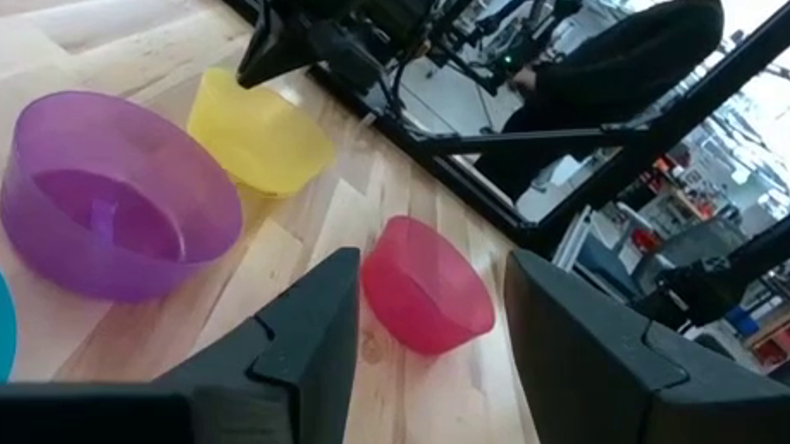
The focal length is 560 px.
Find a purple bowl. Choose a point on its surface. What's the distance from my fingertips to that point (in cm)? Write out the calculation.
Where the fingertips would meet: at (442, 278), depth: about 11.0 cm
Purple bowl: at (121, 209), depth: about 32.0 cm
Forward = object depth - fingertip depth = 32.0 - 11.0 = 21.0 cm
Right of the fingertips: about -16.6 cm
Down from the fingertips: about -0.3 cm
Distance = sqrt(forward^2 + right^2 + down^2) = sqrt(21.0^2 + (-16.6)^2 + (-0.3)^2) = 26.8 cm
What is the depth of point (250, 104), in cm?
46.5
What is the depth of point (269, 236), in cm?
40.5
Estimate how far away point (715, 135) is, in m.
4.335
